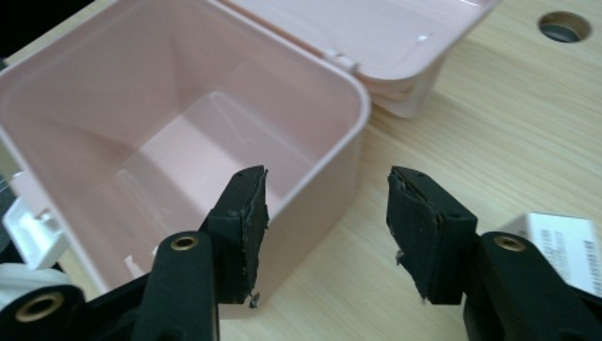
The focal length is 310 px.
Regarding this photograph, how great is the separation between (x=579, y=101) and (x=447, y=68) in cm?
12.1

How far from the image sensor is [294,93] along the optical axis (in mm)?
227

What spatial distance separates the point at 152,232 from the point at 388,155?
228 mm

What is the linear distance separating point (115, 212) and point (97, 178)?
43mm

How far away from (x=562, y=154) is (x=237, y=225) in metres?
0.313

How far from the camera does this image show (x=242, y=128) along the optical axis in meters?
0.321

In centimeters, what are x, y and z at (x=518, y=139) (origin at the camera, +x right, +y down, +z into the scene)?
(19.8, -2.7, 27.8)

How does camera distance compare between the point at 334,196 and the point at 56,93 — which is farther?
the point at 56,93

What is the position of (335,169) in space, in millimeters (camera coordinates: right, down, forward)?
(19, 0, 164)

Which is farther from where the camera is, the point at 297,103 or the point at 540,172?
the point at 540,172

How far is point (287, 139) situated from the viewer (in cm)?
30.7

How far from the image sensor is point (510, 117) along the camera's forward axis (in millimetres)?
289

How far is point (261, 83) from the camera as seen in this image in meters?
0.259

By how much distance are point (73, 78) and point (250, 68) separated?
13.7 cm

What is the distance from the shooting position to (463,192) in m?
0.262

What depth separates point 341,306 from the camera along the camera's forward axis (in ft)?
0.767

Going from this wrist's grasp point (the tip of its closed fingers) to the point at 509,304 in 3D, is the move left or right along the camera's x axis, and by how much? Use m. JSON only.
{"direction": "right", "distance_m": 0.027}

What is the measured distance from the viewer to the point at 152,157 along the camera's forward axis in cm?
31.9

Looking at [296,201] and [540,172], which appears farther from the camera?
[540,172]

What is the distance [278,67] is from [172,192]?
164mm

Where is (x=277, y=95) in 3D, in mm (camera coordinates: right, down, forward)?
(-19, -61, 256)

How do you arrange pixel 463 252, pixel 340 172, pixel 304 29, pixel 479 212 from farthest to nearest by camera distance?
1. pixel 479 212
2. pixel 304 29
3. pixel 340 172
4. pixel 463 252

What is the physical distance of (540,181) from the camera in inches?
10.17

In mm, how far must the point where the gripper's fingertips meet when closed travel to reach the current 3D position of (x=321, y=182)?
48

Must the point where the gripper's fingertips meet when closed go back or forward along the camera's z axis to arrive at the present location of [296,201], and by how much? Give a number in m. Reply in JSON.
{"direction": "forward", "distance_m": 0.035}

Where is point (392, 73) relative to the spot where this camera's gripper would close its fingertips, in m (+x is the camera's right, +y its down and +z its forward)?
(0.045, -0.063, 0.068)

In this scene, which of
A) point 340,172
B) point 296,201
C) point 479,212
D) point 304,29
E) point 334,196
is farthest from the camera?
point 479,212
